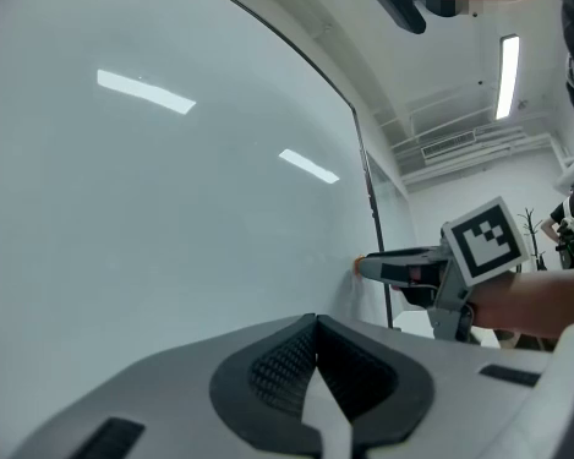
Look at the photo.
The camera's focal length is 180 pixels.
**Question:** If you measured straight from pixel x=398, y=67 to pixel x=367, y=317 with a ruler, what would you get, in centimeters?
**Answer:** 277.3

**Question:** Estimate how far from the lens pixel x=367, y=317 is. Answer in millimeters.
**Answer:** 257

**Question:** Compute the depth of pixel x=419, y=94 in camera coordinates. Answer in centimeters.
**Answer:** 183.1

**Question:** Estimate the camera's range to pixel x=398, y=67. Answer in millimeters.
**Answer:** 1550

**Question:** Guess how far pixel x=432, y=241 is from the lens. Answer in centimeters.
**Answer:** 265.9

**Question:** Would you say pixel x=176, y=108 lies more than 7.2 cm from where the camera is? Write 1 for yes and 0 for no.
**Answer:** 1

